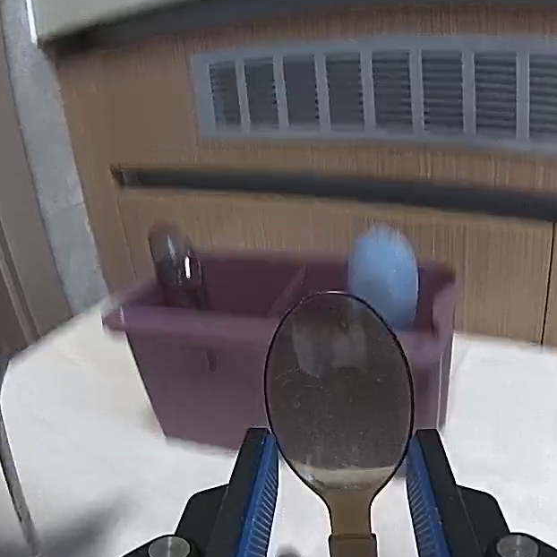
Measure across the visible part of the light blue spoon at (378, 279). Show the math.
Actual size ~ 3.2 cm
Edges: (347, 279), (419, 279)
Size in pixels = 419 - 347 = 72 px
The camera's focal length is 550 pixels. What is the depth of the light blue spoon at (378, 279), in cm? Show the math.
Depth = focal length * actual size / size in pixels = 550 * 3.2 / 72 = 24.4 cm
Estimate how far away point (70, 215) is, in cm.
56.8
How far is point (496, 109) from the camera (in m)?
0.345
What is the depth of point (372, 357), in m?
0.121
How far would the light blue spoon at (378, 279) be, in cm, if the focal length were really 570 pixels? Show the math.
Depth = focal length * actual size / size in pixels = 570 * 3.2 / 72 = 25.3 cm
